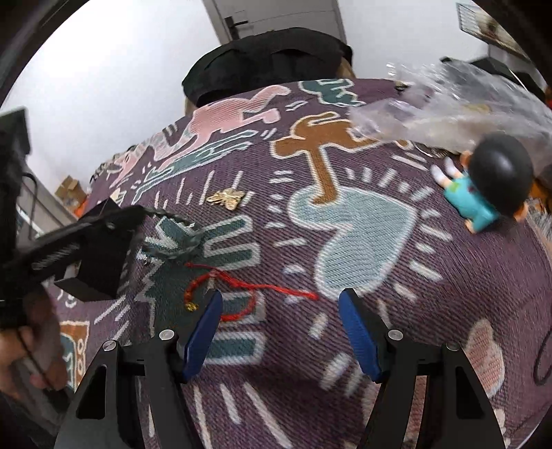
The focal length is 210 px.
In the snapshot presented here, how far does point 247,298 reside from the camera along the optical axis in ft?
0.50

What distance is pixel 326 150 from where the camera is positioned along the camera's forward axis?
22.6 centimetres

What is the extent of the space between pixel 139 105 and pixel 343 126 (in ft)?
5.80

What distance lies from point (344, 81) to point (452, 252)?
369mm

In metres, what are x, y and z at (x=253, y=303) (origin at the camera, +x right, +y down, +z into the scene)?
(-0.019, 0.048, 0.148)

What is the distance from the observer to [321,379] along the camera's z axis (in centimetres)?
10.5

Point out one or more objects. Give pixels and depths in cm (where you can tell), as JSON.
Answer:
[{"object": "clear plastic bag", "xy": [465, 103]}, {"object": "toy figurine", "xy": [483, 186]}, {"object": "red string bracelet", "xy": [241, 294]}, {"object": "gold brooch", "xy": [226, 198], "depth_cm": 21.3}]

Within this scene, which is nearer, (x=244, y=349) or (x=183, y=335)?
(x=183, y=335)

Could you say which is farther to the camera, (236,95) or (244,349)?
(236,95)

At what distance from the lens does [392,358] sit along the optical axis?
6.2cm

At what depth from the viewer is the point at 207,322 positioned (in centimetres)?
8.9

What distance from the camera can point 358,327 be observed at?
84 millimetres

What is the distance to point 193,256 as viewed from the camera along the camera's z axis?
0.616 feet

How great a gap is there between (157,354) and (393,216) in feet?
0.59

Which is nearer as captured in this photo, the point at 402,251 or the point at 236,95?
the point at 402,251

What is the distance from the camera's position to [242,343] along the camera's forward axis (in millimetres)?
132

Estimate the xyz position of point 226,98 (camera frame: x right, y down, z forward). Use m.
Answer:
(-0.105, -0.274, 0.347)

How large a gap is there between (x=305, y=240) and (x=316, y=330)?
0.07m
